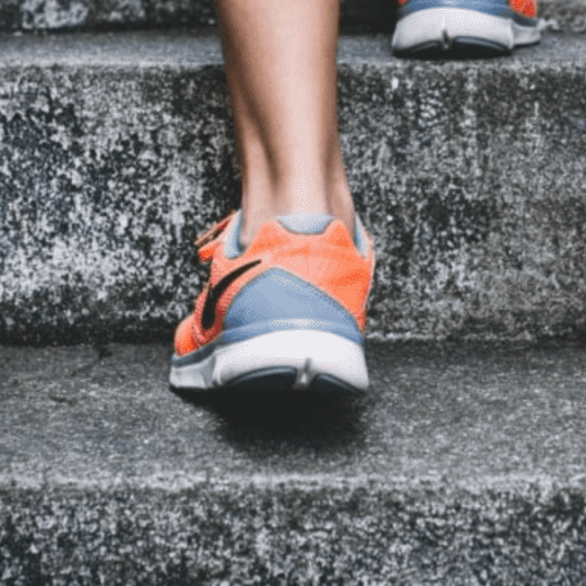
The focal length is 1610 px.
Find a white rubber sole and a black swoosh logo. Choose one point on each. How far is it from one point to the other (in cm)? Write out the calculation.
White rubber sole: pixel (279, 361), depth ≈ 77.1 cm
Black swoosh logo: pixel (219, 293), depth ≈ 81.1 cm
Difference across the image ≈ 4.4 cm
Depth difference = 81.1 − 77.1 = 4.0 cm
Total distance = √(difference across the image² + depth difference²) = √(4.4² + 4.0²) = 5.9 cm
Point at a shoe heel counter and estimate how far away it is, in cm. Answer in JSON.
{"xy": [285, 309], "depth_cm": 78.1}
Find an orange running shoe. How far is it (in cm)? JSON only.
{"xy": [279, 307], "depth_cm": 78.3}
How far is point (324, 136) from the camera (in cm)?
83.6
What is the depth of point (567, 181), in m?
0.921
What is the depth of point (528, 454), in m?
0.777
